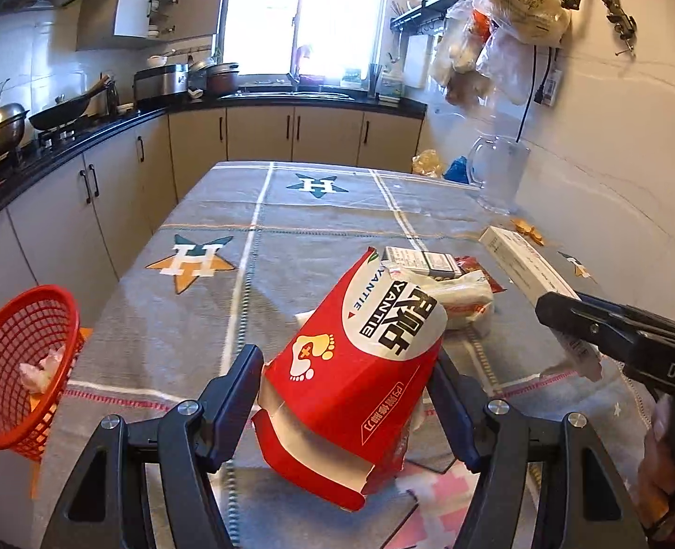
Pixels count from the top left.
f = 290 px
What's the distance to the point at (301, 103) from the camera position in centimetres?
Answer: 131 cm
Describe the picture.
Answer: A black gripper holds a red and white package over a table with a grey star-patterned cloth in a kitchen, with small boxes, a clear pitcher and a red basket nearby.
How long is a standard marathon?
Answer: About 42.2 km
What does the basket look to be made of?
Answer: Red plastic
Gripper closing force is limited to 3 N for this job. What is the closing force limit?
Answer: 3 N
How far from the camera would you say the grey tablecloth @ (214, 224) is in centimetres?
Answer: 35 cm
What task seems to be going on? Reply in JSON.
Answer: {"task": "picking up empty packaging from a table"}
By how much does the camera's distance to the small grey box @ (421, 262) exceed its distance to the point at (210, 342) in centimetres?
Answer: 6 cm
